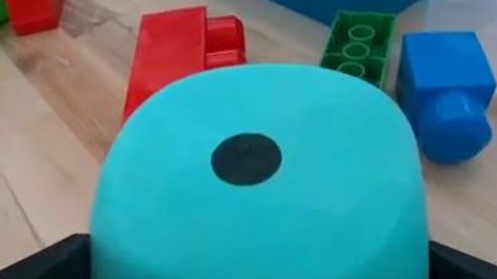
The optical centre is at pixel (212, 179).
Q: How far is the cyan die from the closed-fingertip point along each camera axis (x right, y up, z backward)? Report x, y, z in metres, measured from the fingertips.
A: (-0.002, 0.007, 0.022)
